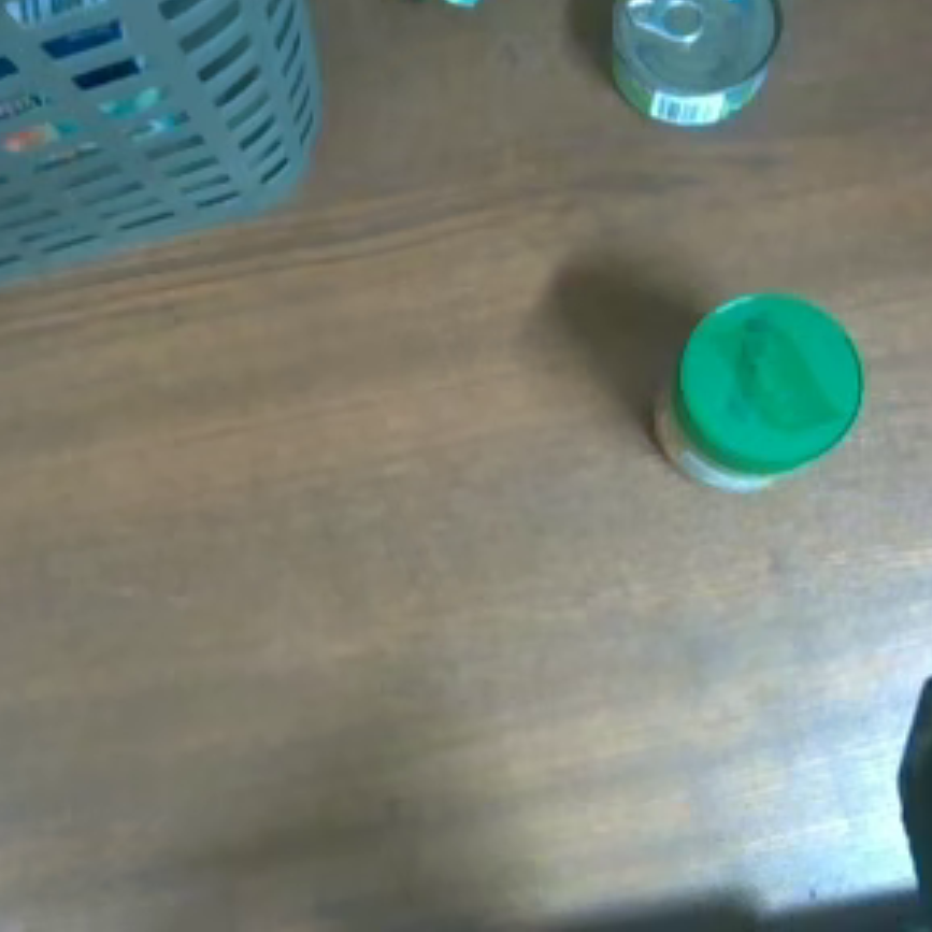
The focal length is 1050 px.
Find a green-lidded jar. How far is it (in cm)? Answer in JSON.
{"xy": [762, 395], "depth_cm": 38.3}
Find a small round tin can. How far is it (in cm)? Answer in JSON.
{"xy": [698, 11], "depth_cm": 47.7}
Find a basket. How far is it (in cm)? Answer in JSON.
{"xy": [4, 98], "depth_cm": 31.4}
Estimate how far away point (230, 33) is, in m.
0.321
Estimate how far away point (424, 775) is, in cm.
44.7
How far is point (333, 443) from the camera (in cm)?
48.5
